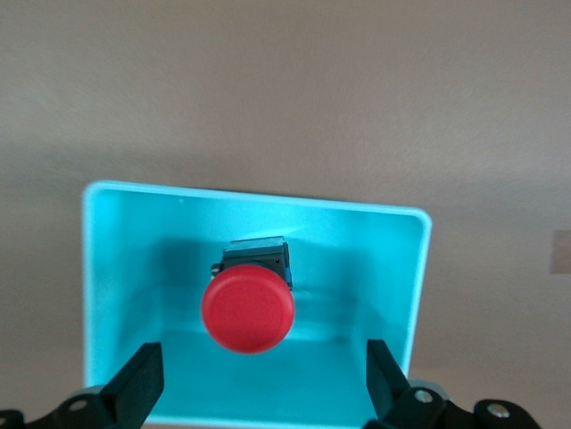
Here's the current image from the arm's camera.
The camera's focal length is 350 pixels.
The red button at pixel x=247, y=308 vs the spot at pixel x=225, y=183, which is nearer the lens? red button at pixel x=247, y=308
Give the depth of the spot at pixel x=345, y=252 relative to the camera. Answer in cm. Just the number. 21.9
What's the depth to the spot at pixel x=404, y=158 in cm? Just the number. 21.2
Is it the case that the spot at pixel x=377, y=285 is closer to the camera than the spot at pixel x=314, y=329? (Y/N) Y
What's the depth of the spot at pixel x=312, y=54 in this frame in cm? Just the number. 20.1
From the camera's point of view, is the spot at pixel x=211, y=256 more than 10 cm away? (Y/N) Y
